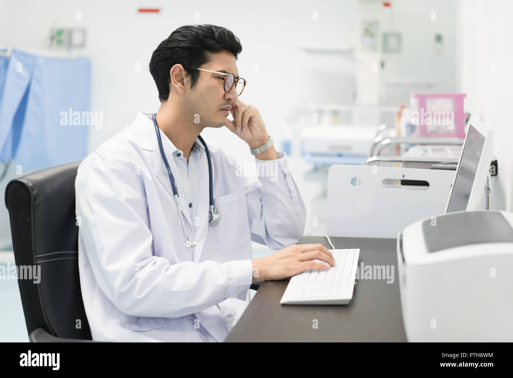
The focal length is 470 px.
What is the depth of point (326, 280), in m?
0.943
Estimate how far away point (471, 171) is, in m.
1.015
